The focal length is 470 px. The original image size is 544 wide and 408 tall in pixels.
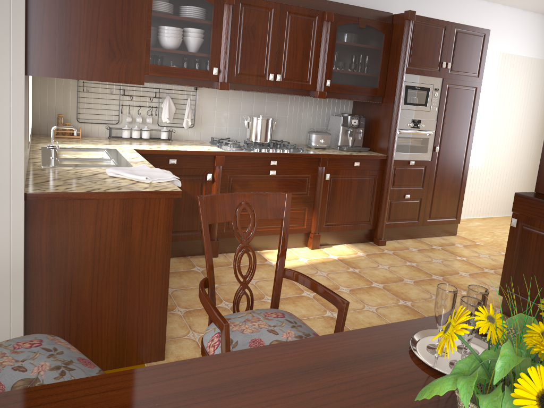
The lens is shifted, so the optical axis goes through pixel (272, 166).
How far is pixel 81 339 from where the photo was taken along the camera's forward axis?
1999 millimetres

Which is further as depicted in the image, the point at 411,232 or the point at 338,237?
the point at 411,232

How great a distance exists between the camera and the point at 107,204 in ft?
6.38

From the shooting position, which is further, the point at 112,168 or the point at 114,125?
the point at 114,125

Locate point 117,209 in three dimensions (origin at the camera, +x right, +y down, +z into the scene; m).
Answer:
(-0.65, 0.18, 1.96)

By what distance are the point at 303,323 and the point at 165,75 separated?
7.62 ft

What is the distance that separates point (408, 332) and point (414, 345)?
0.22 ft

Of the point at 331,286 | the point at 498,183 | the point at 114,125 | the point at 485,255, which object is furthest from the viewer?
the point at 498,183

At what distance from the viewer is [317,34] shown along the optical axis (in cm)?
376

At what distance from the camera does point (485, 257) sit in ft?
13.6

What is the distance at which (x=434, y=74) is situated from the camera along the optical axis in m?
4.22

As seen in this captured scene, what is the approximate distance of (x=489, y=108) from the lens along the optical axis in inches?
214

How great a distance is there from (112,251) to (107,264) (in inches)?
2.4

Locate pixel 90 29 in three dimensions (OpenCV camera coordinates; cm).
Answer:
(-70, -53, 182)

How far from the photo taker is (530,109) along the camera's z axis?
18.8ft

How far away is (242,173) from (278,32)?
1121mm

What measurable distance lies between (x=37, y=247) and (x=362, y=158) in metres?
2.74

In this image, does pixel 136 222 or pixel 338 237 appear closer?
pixel 136 222

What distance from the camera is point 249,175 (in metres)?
3.60

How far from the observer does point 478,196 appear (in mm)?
5617

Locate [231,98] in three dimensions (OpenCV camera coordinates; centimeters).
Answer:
(-34, -59, 403)

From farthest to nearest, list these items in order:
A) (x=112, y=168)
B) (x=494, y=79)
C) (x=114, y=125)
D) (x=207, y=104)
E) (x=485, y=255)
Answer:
(x=494, y=79) > (x=485, y=255) > (x=207, y=104) > (x=114, y=125) > (x=112, y=168)

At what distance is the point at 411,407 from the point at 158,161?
2.69m
